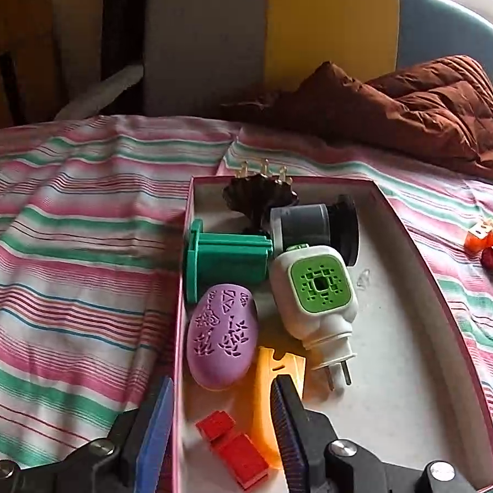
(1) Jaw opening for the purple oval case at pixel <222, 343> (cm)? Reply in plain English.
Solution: The purple oval case at pixel <222, 343> is approximately 4.4 centimeters in width.
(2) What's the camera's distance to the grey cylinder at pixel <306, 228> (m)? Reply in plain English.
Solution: The distance from the camera to the grey cylinder at pixel <306, 228> is 0.243 meters.
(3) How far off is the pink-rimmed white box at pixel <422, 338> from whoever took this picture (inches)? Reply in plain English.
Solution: The distance between the lens and the pink-rimmed white box at pixel <422, 338> is 8.8 inches.
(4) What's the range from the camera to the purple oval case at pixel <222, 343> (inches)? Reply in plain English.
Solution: The purple oval case at pixel <222, 343> is at a depth of 7.6 inches.
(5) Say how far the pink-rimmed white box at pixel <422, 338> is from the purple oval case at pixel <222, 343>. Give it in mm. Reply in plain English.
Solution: A straight line from the pink-rimmed white box at pixel <422, 338> to the purple oval case at pixel <222, 343> would be 155 millimeters long.
